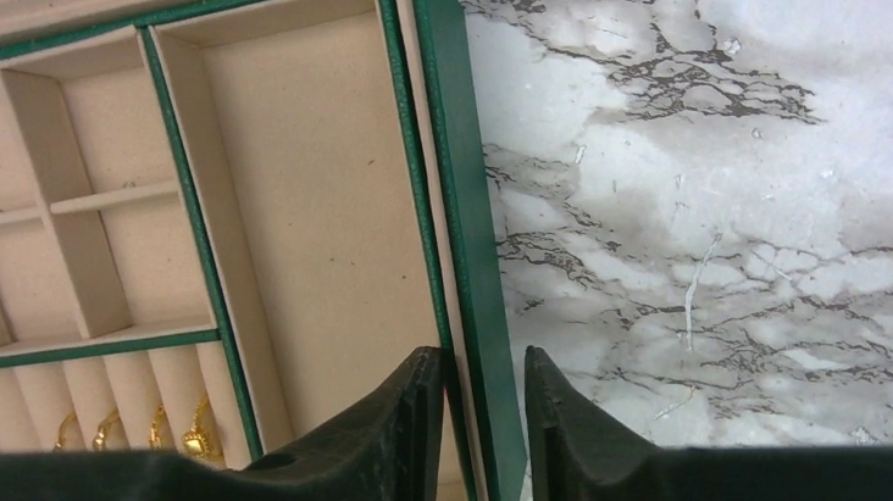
| the box at (x=238, y=244) offset from gripper (L/R) (metres; count right as positive) | -0.074 |
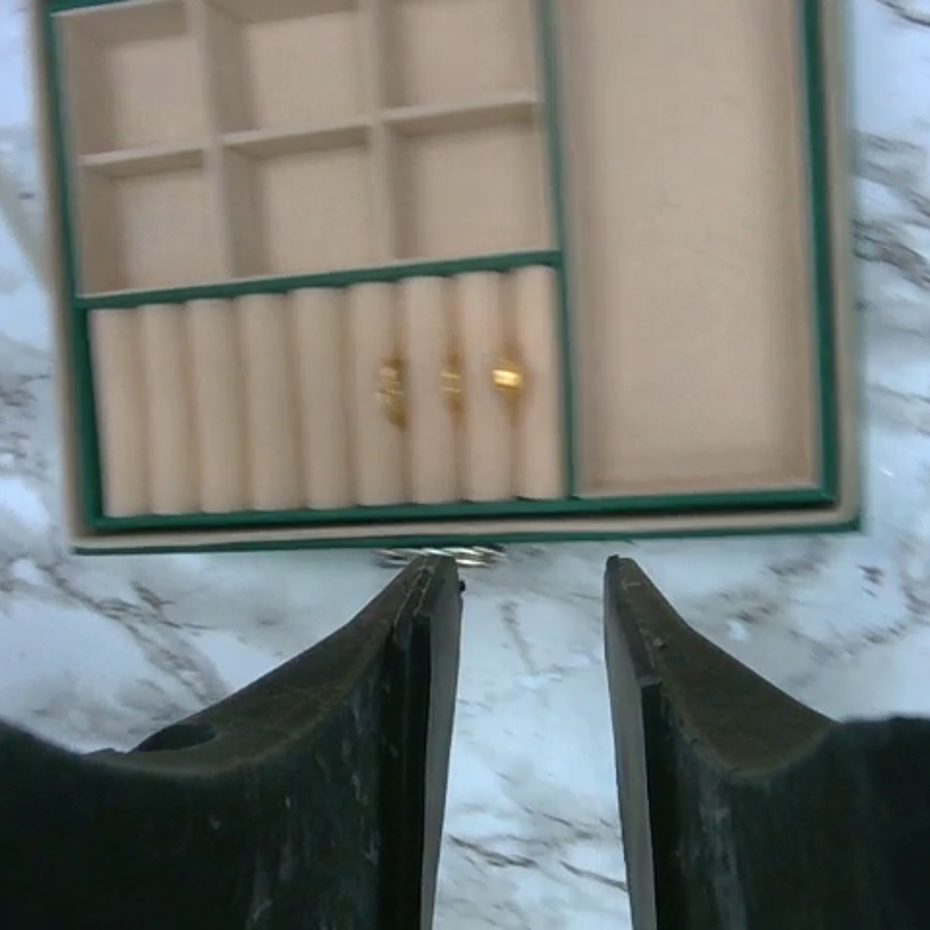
| the green jewelry box at (x=454, y=309) offset from gripper (L/R) (metres; positive means right) | -0.023 |
